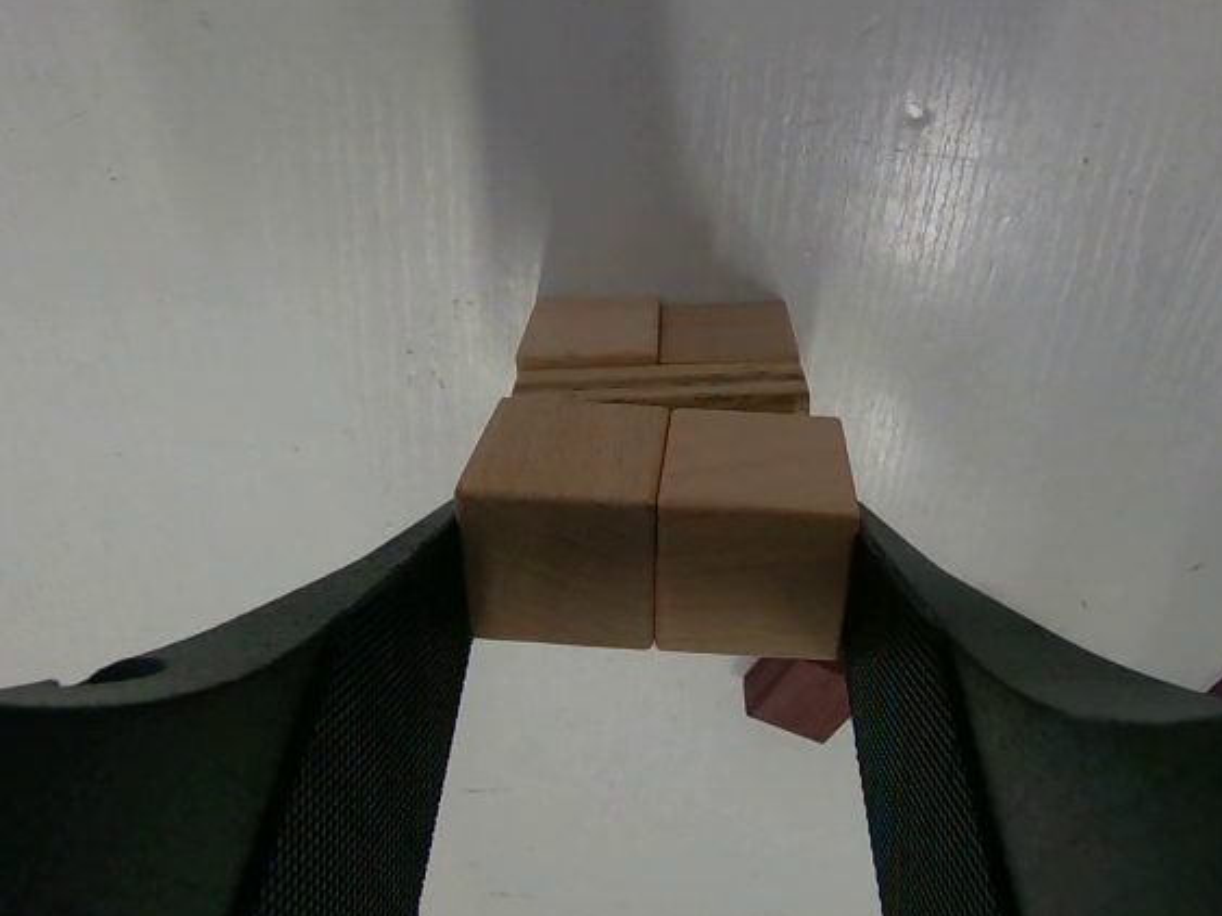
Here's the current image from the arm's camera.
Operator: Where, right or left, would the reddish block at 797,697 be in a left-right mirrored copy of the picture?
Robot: left
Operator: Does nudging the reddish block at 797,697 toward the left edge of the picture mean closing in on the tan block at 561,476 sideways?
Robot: yes
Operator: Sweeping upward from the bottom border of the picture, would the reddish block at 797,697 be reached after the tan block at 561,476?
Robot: no
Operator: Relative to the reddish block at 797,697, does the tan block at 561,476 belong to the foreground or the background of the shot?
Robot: the foreground
